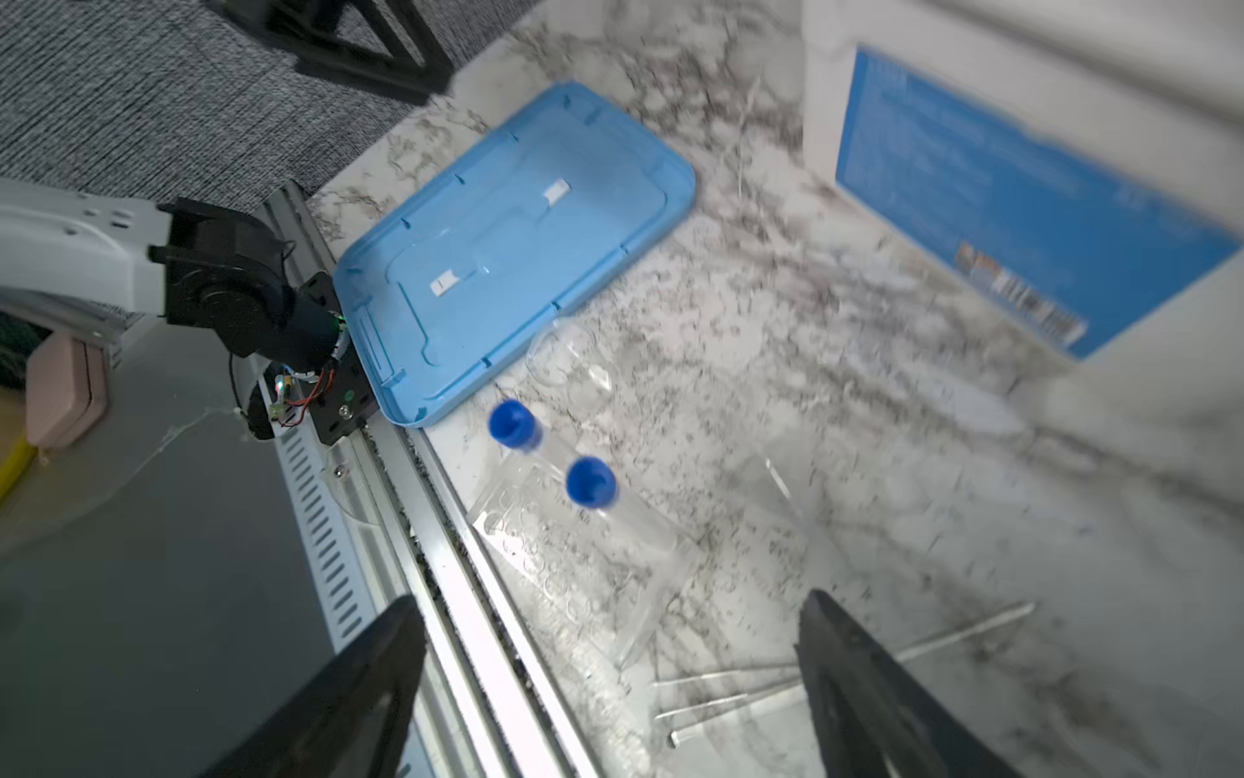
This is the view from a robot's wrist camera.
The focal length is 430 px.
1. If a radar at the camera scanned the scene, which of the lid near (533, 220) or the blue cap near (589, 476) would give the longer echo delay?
the lid
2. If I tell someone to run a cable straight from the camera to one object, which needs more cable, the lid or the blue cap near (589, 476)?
the lid
